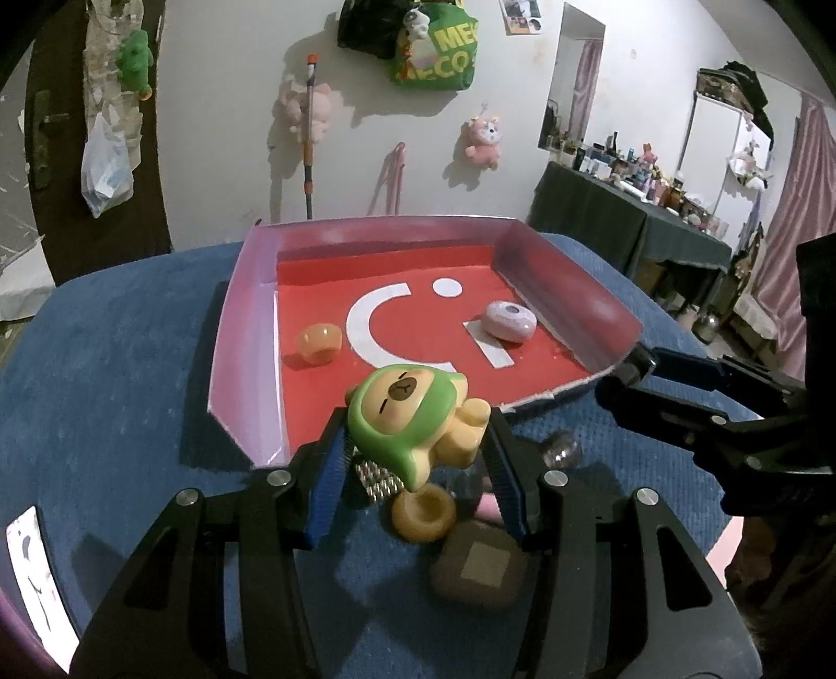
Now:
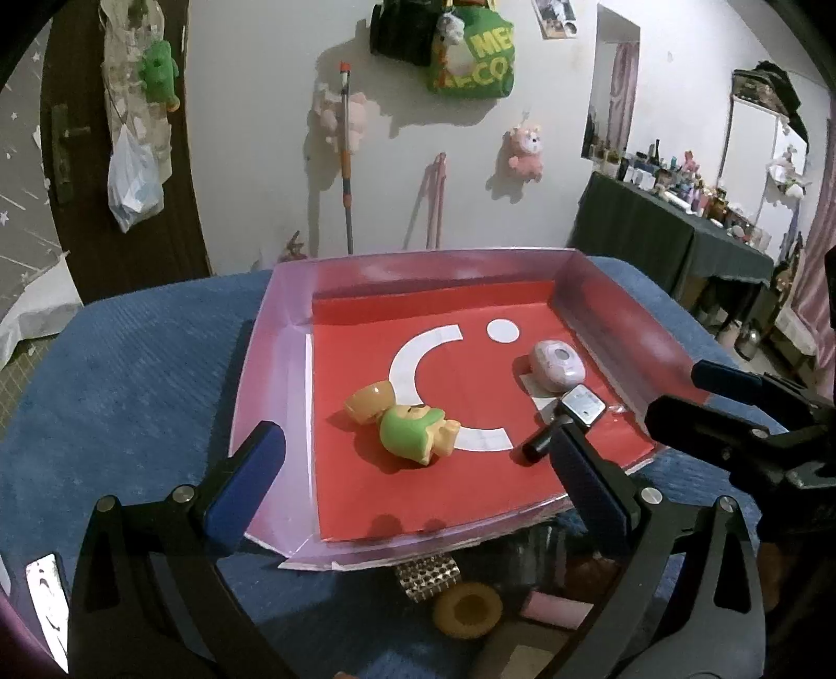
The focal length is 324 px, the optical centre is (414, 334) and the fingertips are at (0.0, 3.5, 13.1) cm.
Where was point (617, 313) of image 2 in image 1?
[558, 274]
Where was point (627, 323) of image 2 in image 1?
[568, 284]
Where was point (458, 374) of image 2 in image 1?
[407, 322]
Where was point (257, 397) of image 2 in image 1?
[233, 341]
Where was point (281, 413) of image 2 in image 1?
[255, 353]
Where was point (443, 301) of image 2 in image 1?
[393, 262]
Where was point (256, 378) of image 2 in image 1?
[233, 326]
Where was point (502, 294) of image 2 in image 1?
[448, 256]
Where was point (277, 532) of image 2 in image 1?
[250, 438]
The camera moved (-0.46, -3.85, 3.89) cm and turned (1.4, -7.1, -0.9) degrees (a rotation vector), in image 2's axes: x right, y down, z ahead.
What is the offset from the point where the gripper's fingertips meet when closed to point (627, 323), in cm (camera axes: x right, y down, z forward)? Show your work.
Match in image 1: (568, 284)
Lens distortion: too large to triangulate
Depth by eye ≈ 26.2 cm
Right of the camera ≈ 20.5 cm
Down from the camera ≈ -1.0 cm
Offset = (right, down, depth) - fingertips = (20.5, -1.0, 26.2) - (0.0, 3.5, 13.1) = (20.5, -4.5, 13.1) cm
If I closed now, would that point be between the fingertips? no
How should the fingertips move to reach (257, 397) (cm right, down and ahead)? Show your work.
Match in image 1: (233, 341)
Lens distortion: too large to triangulate
Depth by eye ≈ 17.3 cm
Right of the camera ≈ -9.4 cm
Down from the camera ≈ 3.8 cm
Offset = (right, down, depth) - fingertips = (-9.4, 3.8, 17.3) - (0.0, 3.5, 13.1) = (-9.4, 0.3, 4.2) cm
If I closed now, would that point be between the fingertips? no
